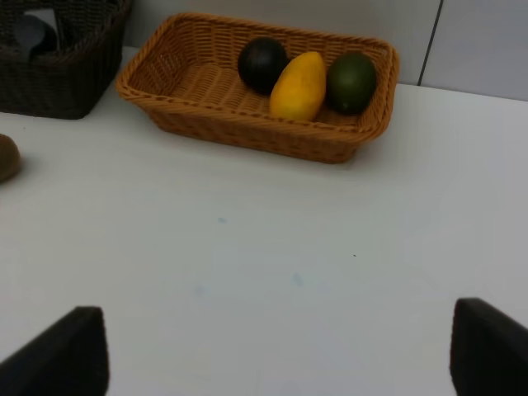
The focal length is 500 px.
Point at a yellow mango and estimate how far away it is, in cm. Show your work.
Location: (298, 95)
Edge pixels: (277, 82), (325, 88)
Apparent size = √((325 - 277)² + (88 - 82)²) = 48 px
Physical size ≈ 5.5 cm
Depth = focal length · physical size / apparent size = 500 · 5.5 / 48 = 57.3 cm
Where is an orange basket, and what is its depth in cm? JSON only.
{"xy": [182, 78], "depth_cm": 65.0}
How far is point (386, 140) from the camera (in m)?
0.586
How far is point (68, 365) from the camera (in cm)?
10.8
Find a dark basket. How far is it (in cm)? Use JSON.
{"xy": [63, 82], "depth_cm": 55.4}
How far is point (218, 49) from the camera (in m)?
0.659
